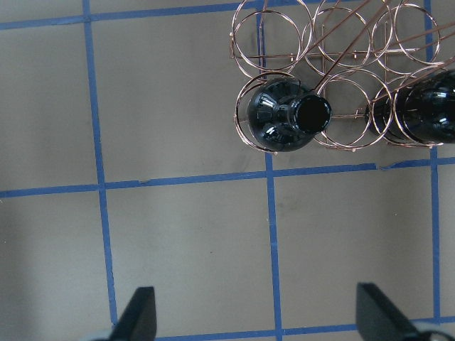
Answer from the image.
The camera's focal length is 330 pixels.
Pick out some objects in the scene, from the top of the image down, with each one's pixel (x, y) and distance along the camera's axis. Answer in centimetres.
- copper wire rack: [378, 49]; 45.8 cm
- dark glass bottle: [426, 109]; 32.2 cm
- dark glass bottle: [284, 114]; 26.4 cm

